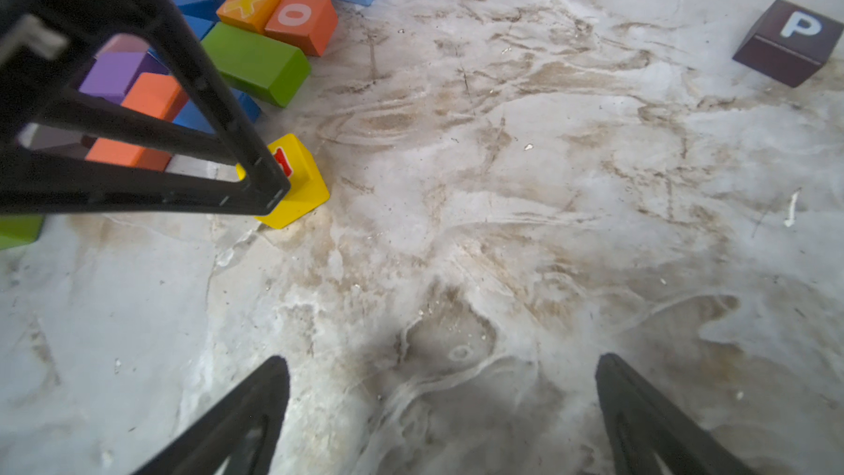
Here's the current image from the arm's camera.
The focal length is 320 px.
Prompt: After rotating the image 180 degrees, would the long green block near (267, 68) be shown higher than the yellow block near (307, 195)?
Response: no

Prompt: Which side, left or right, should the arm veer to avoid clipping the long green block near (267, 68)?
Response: right

